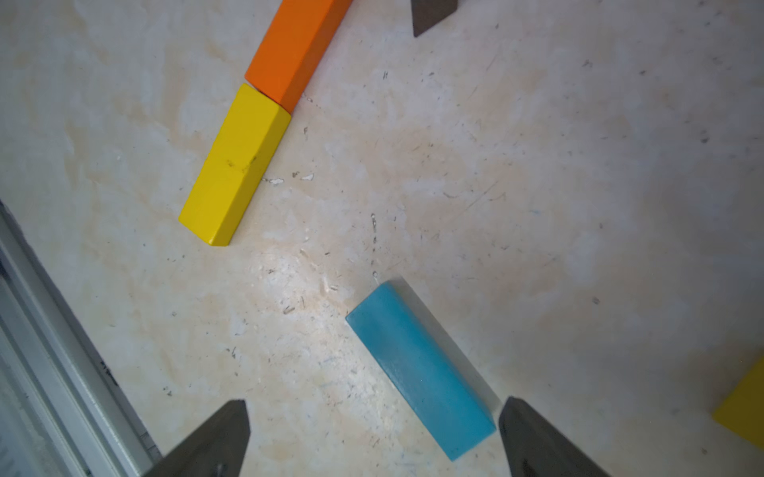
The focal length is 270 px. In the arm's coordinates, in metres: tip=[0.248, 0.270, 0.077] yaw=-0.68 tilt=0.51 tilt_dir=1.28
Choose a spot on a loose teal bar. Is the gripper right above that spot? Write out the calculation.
Loose teal bar: pixel (419, 367)
Spot straight below the gripper: (397, 356)
Error right in the picture ≈ 0.011 m
Error up in the picture ≈ -0.004 m
Picture right, in the arm's axes = (cos(yaw), sin(yaw)) = (cos(-0.68), sin(-0.68)) = (0.778, -0.629)
Picture up, in the arm's axes = (-sin(yaw), cos(yaw)) = (0.629, 0.778)
Move = error right × picture right + error up × picture up = 0.011 × (0.778, -0.629) + (-0.004) × (0.629, 0.778) = (0.006, -0.010) m
Target = tip + move = (0.248, 0.270) + (0.006, -0.010) = (0.254, 0.260) m
Length of the move = √(0.006² + (-0.010)²) = 0.012 m
Lined up (within 0.02 m)? 0.012 < 0.02, so yes
